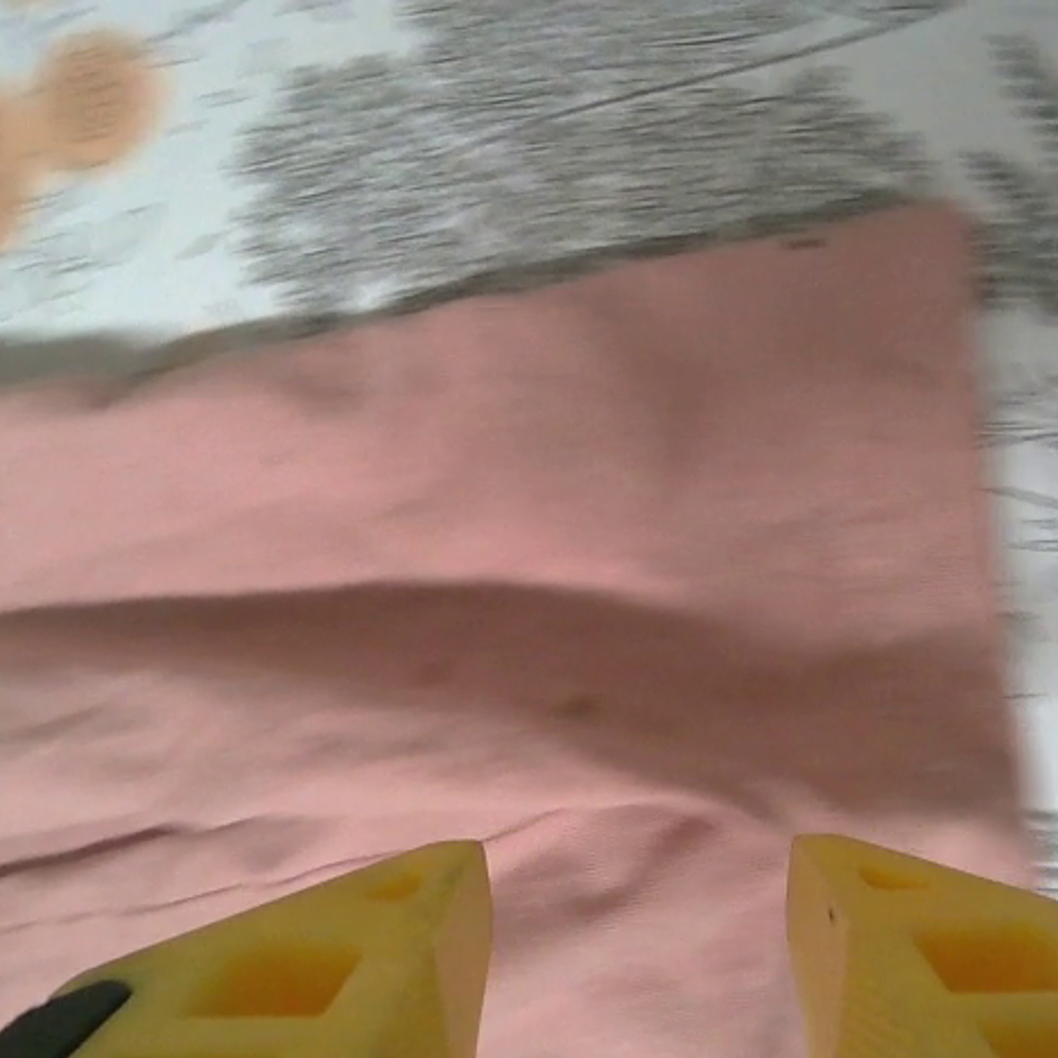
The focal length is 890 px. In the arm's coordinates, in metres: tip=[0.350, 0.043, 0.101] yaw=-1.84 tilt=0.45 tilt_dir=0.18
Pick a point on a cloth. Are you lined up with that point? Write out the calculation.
Cloth: pixel (588, 575)
Going straight down, the gripper lands at: (723, 701)
Error right in the picture: about -0.028 m
Error up in the picture: about 0.026 m
Picture right, in the arm's axes = (cos(yaw), sin(yaw)) = (cos(-1.84), sin(-1.84)) = (-0.266, -0.964)
Picture up, in the arm's axes = (-sin(yaw), cos(yaw)) = (0.964, -0.266)
Move = error right * picture right + error up * picture up = -0.028 * (-0.266, -0.964) + 0.026 * (0.964, -0.266) = (0.033, 0.020) m
Goal = tip + move = (0.350, 0.043) + (0.033, 0.020) = (0.383, 0.063) m
Length of the move = sqrt(0.033^2 + 0.020^2) = 0.039 m
Lined up (within 0.02 m)? 0.039 >= 0.02, so no
